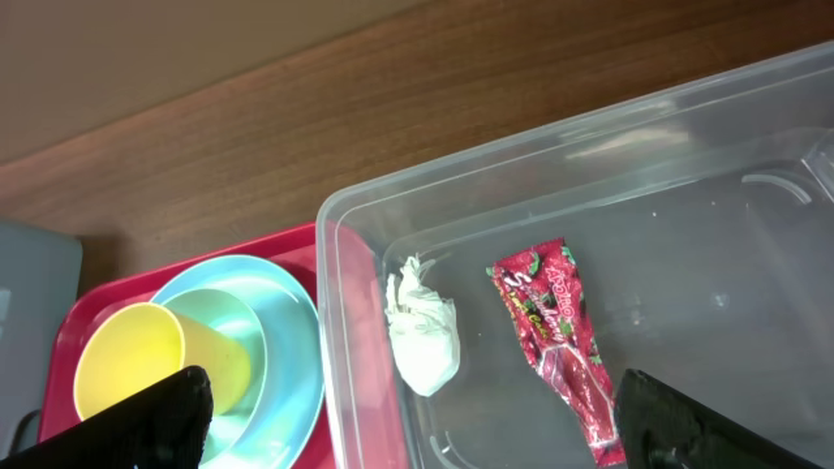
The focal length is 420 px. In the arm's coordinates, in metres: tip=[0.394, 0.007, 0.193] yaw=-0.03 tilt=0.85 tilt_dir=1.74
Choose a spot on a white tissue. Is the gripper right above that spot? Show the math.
White tissue: at (418, 312)
Where the gripper would land: (483, 403)
Error right in the picture: about -0.036 m
Error up in the picture: about 0.055 m
Picture right, in the arm's axes = (cos(yaw), sin(yaw)) = (cos(-0.03), sin(-0.03)) = (1.000, -0.030)
Picture up, in the arm's axes = (-sin(yaw), cos(yaw)) = (0.030, 1.000)
Move = error right * picture right + error up * picture up = -0.036 * (1.000, -0.030) + 0.055 * (0.030, 1.000) = (-0.034, 0.056) m
Target = tip + move = (0.394, 0.007) + (-0.034, 0.056) = (0.360, 0.063) m
Length of the move = sqrt((-0.034)^2 + 0.056^2) = 0.066 m
Lined up (within 0.02 m)? 0.066 >= 0.02, so no
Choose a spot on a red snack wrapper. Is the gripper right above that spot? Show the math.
Red snack wrapper: at (534, 275)
Where the gripper would land: (483, 403)
Error right in the picture: about 0.041 m
Error up in the picture: about 0.080 m
Picture right, in the arm's axes = (cos(yaw), sin(yaw)) = (cos(-0.03), sin(-0.03)) = (1.000, -0.030)
Picture up, in the arm's axes = (-sin(yaw), cos(yaw)) = (0.030, 1.000)
Move = error right * picture right + error up * picture up = 0.041 * (1.000, -0.030) + 0.080 * (0.030, 1.000) = (0.043, 0.079) m
Target = tip + move = (0.394, 0.007) + (0.043, 0.079) = (0.437, 0.086) m
Length of the move = sqrt(0.043^2 + 0.079^2) = 0.090 m
Lined up (within 0.02 m)? 0.090 >= 0.02, so no
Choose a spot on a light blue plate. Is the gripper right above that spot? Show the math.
Light blue plate: at (244, 275)
Where the gripper would land: (483, 403)
Error right in the picture: about -0.185 m
Error up in the picture: about 0.095 m
Picture right, in the arm's axes = (cos(yaw), sin(yaw)) = (cos(-0.03), sin(-0.03)) = (1.000, -0.030)
Picture up, in the arm's axes = (-sin(yaw), cos(yaw)) = (0.030, 1.000)
Move = error right * picture right + error up * picture up = -0.185 * (1.000, -0.030) + 0.095 * (0.030, 1.000) = (-0.182, 0.101) m
Target = tip + move = (0.394, 0.007) + (-0.182, 0.101) = (0.212, 0.108) m
Length of the move = sqrt((-0.182)^2 + 0.101^2) = 0.208 m
Lined up (within 0.02 m)? 0.208 >= 0.02, so no
